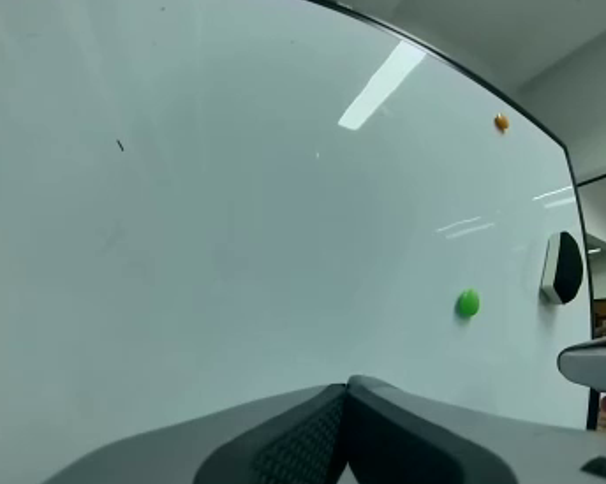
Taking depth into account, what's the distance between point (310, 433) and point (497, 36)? 2.798 m.
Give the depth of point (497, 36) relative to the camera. 1.540 m.
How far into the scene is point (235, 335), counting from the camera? 0.178 m.
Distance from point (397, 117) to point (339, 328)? 0.232 m.
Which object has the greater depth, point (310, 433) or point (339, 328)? Point (339, 328).
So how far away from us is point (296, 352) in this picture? 0.186 m.
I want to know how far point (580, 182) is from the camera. 1.566 m.
